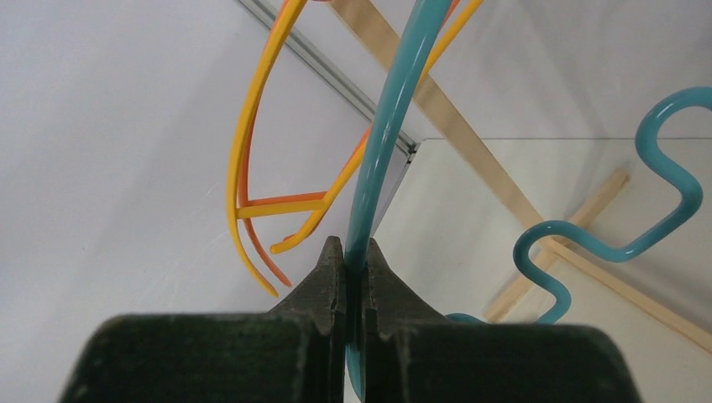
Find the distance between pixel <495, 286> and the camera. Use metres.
That's 0.545 m.
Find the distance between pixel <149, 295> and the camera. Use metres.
That's 0.637 m.
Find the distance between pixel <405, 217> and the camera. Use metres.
That's 0.763 m.
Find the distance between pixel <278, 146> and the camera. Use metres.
That's 0.733 m.
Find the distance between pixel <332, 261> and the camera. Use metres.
That's 0.112 m.
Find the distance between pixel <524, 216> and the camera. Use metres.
That's 0.440 m.
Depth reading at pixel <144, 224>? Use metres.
Its depth is about 0.617 m.
